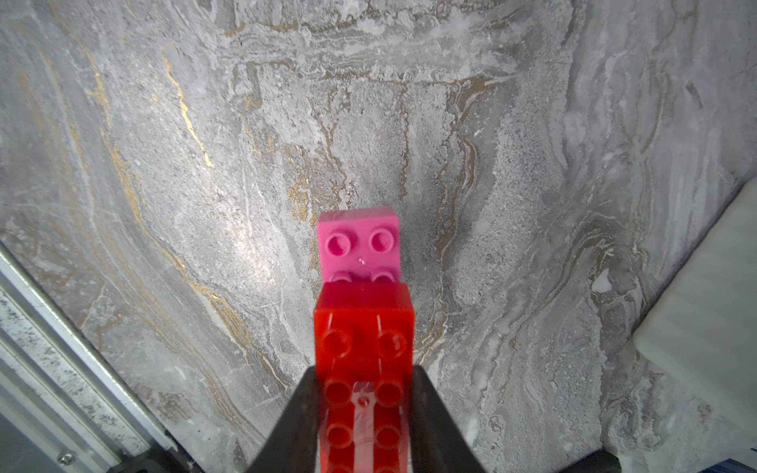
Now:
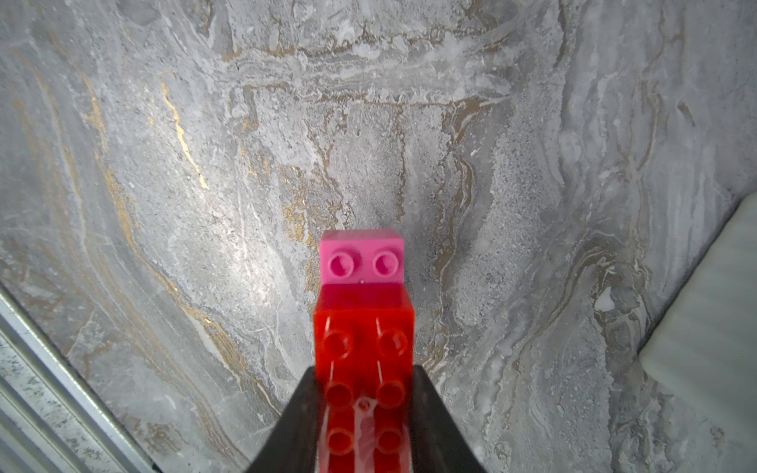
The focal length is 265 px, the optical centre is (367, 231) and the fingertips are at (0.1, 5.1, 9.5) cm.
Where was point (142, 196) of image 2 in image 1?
[148, 173]
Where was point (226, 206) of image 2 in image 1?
[230, 185]
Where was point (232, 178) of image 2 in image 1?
[237, 156]
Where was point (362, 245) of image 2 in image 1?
[358, 224]
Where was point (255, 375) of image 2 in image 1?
[261, 349]
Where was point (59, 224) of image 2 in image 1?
[68, 200]
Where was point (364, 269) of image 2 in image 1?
[360, 247]
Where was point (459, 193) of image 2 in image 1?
[462, 174]
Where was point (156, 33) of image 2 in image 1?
[158, 6]
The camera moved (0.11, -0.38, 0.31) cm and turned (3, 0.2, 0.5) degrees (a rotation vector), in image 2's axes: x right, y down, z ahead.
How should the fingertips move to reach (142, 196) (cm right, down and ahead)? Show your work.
Match in image 1: (148, 173)
Lens distortion: small
Without the rotation = (148, 173) rotated by (-3, -0.2, -0.5) degrees = (148, 189)
Parallax in y = 189 − 196 = -7 px, too small to triangulate
Depth by eye ≈ 17.0 cm
Right of the camera = (x − centre x) × depth ÷ focal length = (142 − 367) × 17.0 ÷ 265 = -14.4 cm
Down from the camera = (y − centre y) × depth ÷ focal length = (196 − 231) × 17.0 ÷ 265 = -2.2 cm
Offset = (right, down, depth) − fingertips = (-14.4, -2.2, 17.0) − (0.1, 5.1, 9.5) = (-14.5, -7.3, 7.5) cm
Between the fingers? no
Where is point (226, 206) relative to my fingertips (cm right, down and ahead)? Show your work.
Match in image 1: (230, 185)
Lens distortion: small
Without the rotation = (230, 185) rotated by (-3, -0.2, -0.5) degrees = (230, 200)
Parallax in y = 200 − 206 = -6 px, too small to triangulate
Depth by eye ≈ 17.8 cm
Right of the camera = (x − centre x) × depth ÷ focal length = (226 − 367) × 17.8 ÷ 265 = -9.5 cm
Down from the camera = (y − centre y) × depth ÷ focal length = (206 − 231) × 17.8 ÷ 265 = -1.7 cm
Offset = (right, down, depth) − fingertips = (-9.5, -1.7, 17.8) − (0.1, 5.1, 9.5) = (-9.6, -6.8, 8.3) cm
Between the fingers? no
